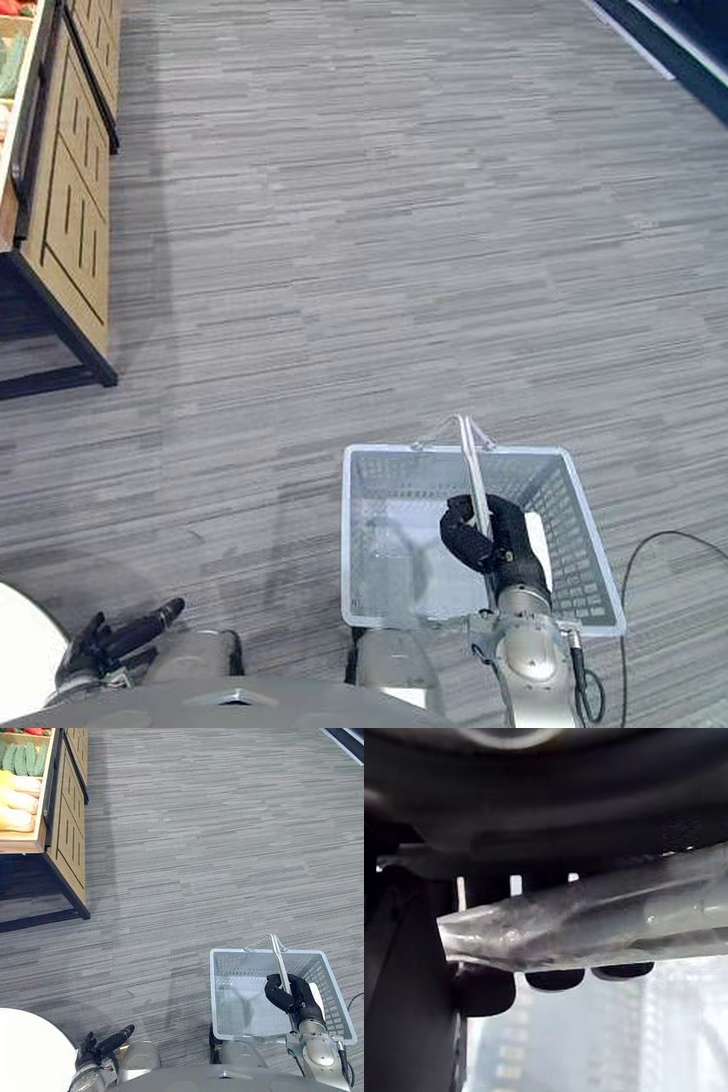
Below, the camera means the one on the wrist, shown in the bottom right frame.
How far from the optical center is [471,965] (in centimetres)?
9.4

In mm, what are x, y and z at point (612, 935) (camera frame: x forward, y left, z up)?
(78, -13, -5)

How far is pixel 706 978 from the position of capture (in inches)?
13.96

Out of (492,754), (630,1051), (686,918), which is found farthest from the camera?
(630,1051)

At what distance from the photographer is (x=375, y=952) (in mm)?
55

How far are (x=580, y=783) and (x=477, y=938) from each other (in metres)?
0.051

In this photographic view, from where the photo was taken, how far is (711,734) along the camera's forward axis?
5.1cm

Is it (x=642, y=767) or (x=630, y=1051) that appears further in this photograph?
(x=630, y=1051)

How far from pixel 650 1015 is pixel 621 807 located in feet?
1.078

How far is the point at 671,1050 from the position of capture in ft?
1.103

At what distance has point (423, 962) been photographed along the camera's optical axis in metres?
0.070

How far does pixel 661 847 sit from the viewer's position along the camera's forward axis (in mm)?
68

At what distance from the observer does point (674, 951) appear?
0.078 m

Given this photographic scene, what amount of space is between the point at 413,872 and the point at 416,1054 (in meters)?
0.037

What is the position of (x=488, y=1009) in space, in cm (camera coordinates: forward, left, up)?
(9.5, 1.5, -2.7)

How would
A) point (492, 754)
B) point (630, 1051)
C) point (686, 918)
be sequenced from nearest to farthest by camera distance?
point (492, 754) → point (686, 918) → point (630, 1051)

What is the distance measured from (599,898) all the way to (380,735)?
0.051 meters

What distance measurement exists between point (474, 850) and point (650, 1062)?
1.055 ft

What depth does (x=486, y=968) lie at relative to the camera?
0.307ft

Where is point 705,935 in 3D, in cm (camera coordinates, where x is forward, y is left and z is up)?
(7.4, -2.9, -0.5)

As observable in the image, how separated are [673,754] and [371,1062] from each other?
6.3 centimetres

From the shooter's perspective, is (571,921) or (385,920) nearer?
(385,920)

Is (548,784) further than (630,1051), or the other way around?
(630,1051)
